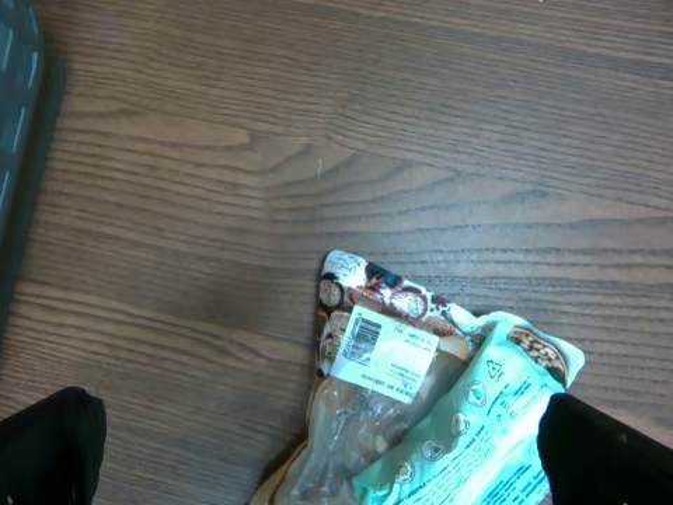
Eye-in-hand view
left or right from the jaws to the teal packet near x=464, y=460 - right
forward reach from the fingertips to the teal packet near x=464, y=460 - 3.3 inches
